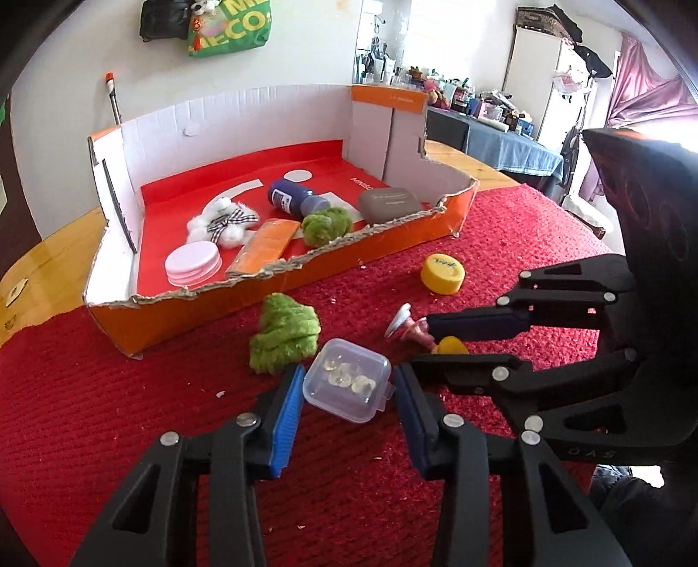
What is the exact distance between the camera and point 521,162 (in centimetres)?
99.8

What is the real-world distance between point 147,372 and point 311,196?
168 millimetres

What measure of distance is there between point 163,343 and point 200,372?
34 mm

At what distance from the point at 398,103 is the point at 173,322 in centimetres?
27.0

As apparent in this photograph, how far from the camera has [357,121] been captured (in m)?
0.277

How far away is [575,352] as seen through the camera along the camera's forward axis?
0.146 metres

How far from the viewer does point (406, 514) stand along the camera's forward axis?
0.084m

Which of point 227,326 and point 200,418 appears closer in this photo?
point 200,418

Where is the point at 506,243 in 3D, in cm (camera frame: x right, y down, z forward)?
(15.5, -5.9, 22.9)

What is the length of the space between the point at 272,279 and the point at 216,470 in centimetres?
9.0

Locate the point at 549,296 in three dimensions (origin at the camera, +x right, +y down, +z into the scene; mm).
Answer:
(101, -3, 108)

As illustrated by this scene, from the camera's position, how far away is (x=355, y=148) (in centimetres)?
30.2

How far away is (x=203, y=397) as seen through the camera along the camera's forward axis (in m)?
0.110

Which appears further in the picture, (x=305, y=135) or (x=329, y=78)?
(x=329, y=78)

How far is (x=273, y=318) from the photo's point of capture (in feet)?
0.386

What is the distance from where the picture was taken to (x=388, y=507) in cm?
8.7

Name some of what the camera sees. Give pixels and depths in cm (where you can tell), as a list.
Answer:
- small clear plastic box (347, 386)
- yellow cap (443, 272): 16.7 cm
- orange cardboard box (306, 266)

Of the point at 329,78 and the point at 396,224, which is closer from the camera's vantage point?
the point at 396,224
